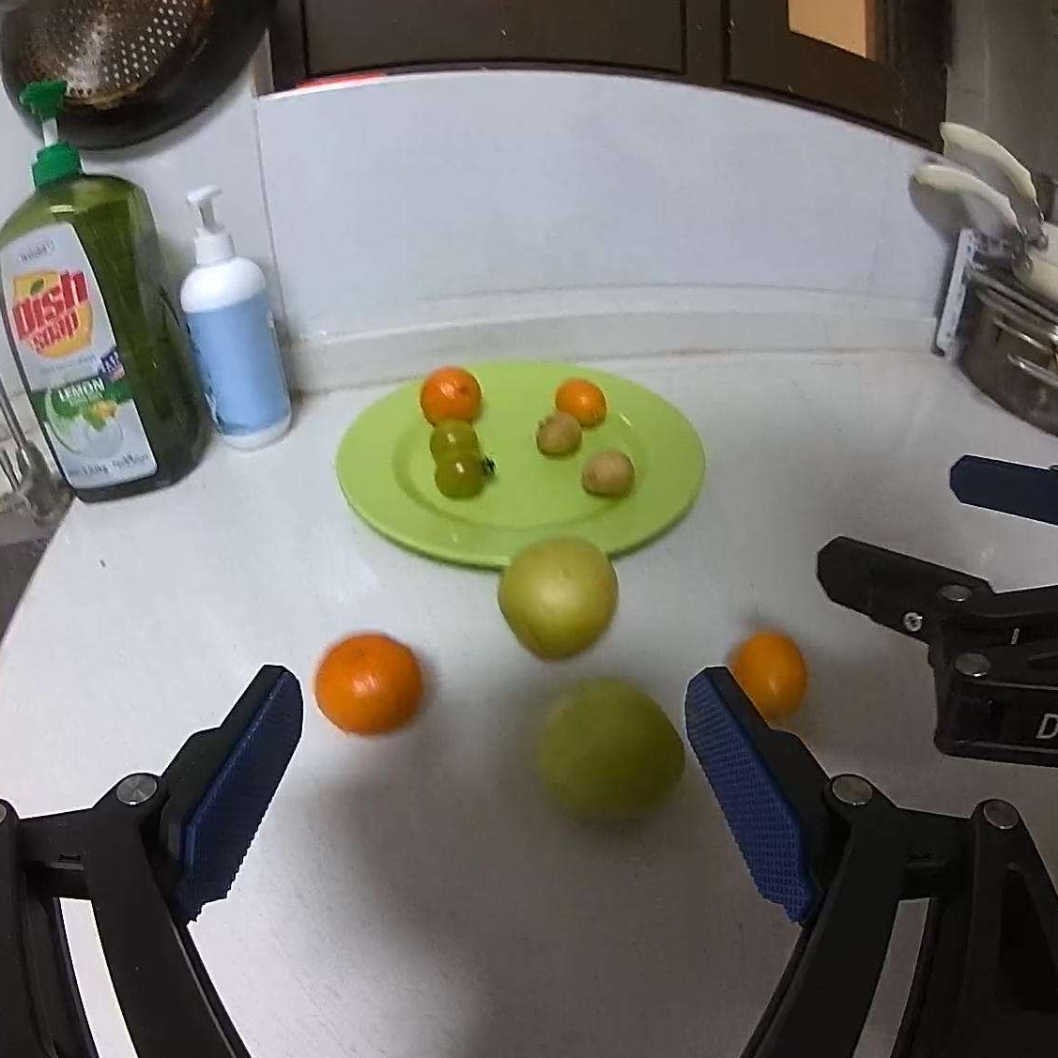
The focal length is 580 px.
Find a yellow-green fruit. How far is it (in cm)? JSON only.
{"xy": [558, 596], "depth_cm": 21.7}
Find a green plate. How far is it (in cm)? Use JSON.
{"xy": [666, 493], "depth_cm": 30.7}
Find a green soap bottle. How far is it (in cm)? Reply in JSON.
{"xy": [93, 333], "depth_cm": 27.5}
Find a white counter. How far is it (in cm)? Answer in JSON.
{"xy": [145, 596], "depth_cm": 27.8}
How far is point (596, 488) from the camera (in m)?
0.31
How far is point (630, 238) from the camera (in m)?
0.44
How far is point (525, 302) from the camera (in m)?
0.46
